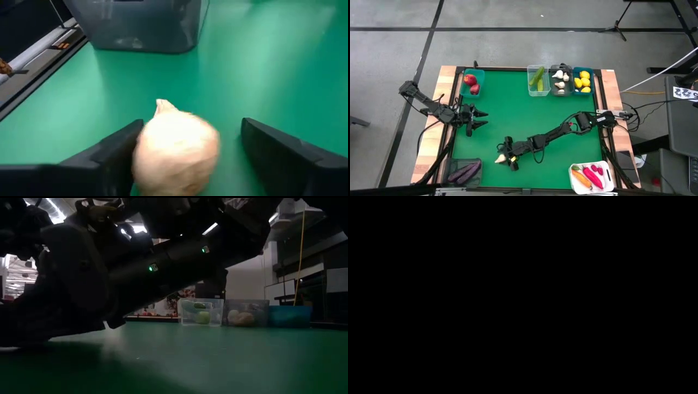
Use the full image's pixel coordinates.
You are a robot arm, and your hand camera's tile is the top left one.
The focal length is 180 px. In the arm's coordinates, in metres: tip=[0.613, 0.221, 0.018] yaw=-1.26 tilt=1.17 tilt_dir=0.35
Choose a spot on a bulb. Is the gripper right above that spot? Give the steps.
Bulb: at (174, 147)
Going straight down, the gripper lands at: (190, 139)
Offset right in the picture ≈ -0.007 m
Offset up in the picture ≈ -0.026 m
Picture right, in the arm's axes = (cos(yaw), sin(yaw)) = (cos(-1.26), sin(-1.26)) = (0.306, -0.952)
Picture up, in the arm's axes = (-sin(yaw), cos(yaw)) = (0.952, 0.306)
Move = offset right · picture right + offset up · picture up = -0.007 · (0.306, -0.952) + (-0.026) · (0.952, 0.306) = (-0.027, -0.001) m
New position = tip + move = (0.613, 0.221) + (-0.027, -0.001) = (0.586, 0.220) m
Distance to move = √((-0.027)² + (-0.001)²) = 0.027 m
Lined up (within 0.02 m)? 0.027 ≥ 0.02, so no
